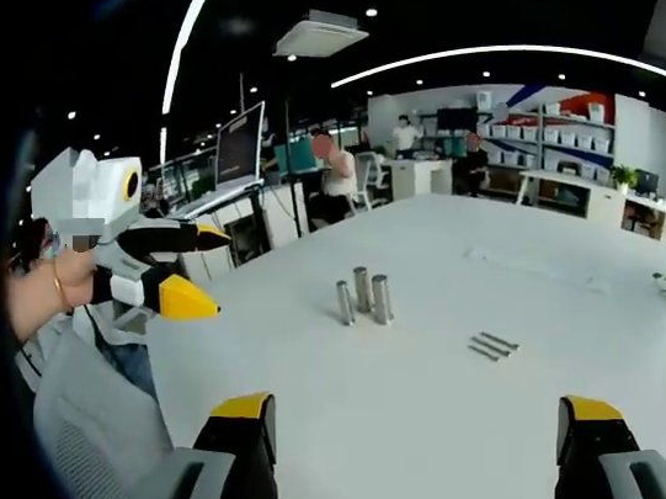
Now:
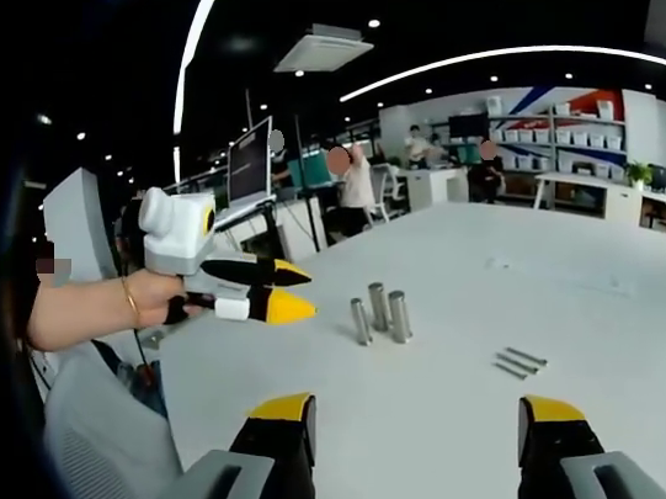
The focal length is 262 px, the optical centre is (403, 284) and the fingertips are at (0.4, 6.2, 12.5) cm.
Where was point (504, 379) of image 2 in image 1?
[478, 361]
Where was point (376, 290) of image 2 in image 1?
[360, 273]
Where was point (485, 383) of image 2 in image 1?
[461, 366]
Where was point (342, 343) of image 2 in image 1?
[327, 323]
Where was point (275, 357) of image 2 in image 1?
[262, 337]
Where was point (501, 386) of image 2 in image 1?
[476, 368]
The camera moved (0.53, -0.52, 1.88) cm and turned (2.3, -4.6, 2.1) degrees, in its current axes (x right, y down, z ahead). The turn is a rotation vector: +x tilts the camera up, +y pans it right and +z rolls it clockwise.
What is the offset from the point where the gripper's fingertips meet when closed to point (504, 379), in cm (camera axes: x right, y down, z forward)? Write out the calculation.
In image 1: (478, 361)
Lens distortion: too large to triangulate
Estimated depth: about 24.6 cm
Right of the camera: about 10.5 cm
Down from the camera: about 9.8 cm
From the fingertips = (right, down, depth) - fingertips = (10.5, 9.8, 24.6) - (0.4, 6.2, 12.5) = (10.1, 3.6, 12.1) cm
Between the fingers? no
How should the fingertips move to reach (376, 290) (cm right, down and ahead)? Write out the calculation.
In image 1: (360, 273)
Lens distortion: small
Without the rotation = (360, 273) rotated by (-2.3, 4.6, -2.1) degrees = (381, 285)
Parallax in x = 381 - 376 = 5 px, too small to triangulate
Estimated depth: about 32.4 cm
Right of the camera = (x - centre x) * depth / focal length = (376 - 403) * 32.4 / 262 = -3.3 cm
Down from the camera = (y - centre y) * depth / focal length = (290 - 284) * 32.4 / 262 = 0.7 cm
From the fingertips = (right, down, depth) - fingertips = (-3.3, 0.7, 32.4) - (0.4, 6.2, 12.5) = (-3.7, -5.5, 19.9) cm
Between the fingers? no
